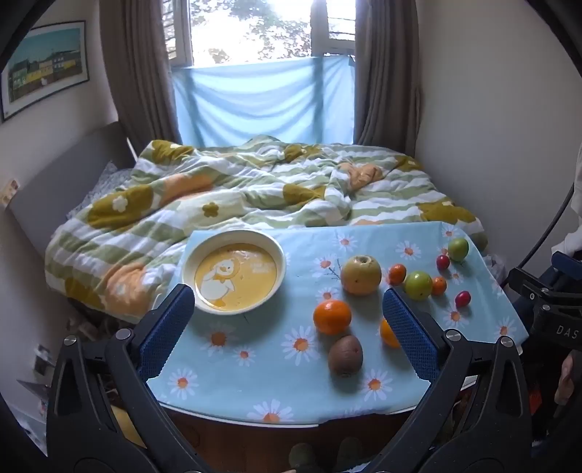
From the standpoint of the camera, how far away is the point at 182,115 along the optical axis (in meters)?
1.395

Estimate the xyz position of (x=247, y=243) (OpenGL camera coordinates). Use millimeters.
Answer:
(-88, -44, -470)

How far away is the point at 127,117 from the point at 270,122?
108.7 cm

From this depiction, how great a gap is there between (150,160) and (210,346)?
42.65 inches

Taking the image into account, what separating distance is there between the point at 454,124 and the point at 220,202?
48.37 inches

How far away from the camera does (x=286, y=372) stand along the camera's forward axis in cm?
27.4

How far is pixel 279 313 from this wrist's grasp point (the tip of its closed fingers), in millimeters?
253

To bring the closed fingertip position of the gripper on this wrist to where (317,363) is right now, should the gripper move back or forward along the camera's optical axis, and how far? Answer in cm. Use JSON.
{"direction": "forward", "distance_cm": 15.3}

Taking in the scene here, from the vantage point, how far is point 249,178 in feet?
3.351

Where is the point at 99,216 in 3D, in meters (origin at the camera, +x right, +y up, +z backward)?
(-0.815, 0.027, -0.704)

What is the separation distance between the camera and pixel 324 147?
1260 mm

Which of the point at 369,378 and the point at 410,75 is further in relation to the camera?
the point at 410,75

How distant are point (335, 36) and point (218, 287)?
164.1cm

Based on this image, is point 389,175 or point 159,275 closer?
point 159,275

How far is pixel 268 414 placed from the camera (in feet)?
0.722

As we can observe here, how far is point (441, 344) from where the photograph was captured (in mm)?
58

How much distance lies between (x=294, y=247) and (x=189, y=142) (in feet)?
4.857

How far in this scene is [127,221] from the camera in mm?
780

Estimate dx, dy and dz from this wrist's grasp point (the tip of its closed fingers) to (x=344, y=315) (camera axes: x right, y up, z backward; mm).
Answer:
(81, -102, -172)

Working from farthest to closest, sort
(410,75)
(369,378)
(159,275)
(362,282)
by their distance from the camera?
(410,75), (159,275), (362,282), (369,378)

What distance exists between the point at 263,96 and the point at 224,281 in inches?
55.45

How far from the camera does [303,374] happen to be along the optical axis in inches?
10.62

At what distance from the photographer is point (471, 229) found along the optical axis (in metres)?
0.577

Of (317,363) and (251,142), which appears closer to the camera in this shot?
(317,363)

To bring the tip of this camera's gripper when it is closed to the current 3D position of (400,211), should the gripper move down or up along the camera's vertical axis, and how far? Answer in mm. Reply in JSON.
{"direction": "up", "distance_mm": 78}

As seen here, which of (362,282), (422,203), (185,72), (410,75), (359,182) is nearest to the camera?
(362,282)

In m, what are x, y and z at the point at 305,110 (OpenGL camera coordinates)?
(0.114, 0.801, -1.470)
